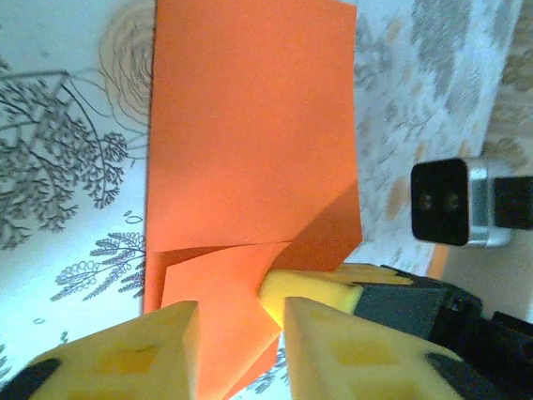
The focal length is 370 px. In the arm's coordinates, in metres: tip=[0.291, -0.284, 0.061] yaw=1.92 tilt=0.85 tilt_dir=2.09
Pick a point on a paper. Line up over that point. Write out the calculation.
Paper: at (252, 144)
Spot straight below the gripper: (135, 254)
Offset right in the picture ≈ 0.052 m
Offset up in the picture ≈ 0.031 m
Picture right, in the arm's axes = (cos(yaw), sin(yaw)) = (cos(1.92), sin(1.92)) = (-0.342, 0.940)
Picture up, in the arm's axes = (-sin(yaw), cos(yaw)) = (-0.940, -0.342)
Move = offset right × picture right + offset up × picture up = 0.052 × (-0.342, 0.940) + 0.031 × (-0.940, -0.342) = (-0.047, 0.038) m
Goal = tip + move = (0.291, -0.284) + (-0.047, 0.038) = (0.244, -0.246) m
Length of the move = √((-0.047)² + 0.038²) = 0.060 m
Lined up before moving (within 0.02 m)? 0.060 ≥ 0.02, so no
